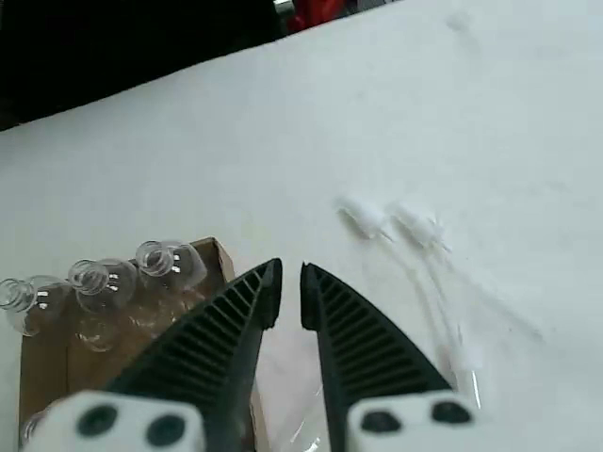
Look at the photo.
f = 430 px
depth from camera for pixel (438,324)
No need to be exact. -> approximately 341 mm
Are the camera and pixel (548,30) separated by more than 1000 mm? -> no
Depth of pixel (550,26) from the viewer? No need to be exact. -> approximately 479 mm
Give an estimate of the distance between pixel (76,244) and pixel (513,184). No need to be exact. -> approximately 413 mm
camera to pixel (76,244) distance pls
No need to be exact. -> approximately 407 mm
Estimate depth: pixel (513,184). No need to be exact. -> approximately 396 mm
